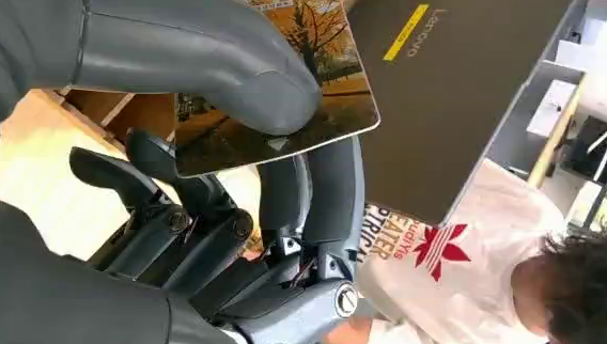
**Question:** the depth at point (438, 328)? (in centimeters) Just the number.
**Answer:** 86.6

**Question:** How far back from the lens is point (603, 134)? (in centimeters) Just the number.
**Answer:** 290.7

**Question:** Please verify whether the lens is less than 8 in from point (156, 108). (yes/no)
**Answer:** no

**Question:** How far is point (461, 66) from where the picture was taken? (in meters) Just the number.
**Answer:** 0.393

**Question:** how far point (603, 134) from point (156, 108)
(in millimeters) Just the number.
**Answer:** 3313

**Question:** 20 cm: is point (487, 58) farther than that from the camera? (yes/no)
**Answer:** yes

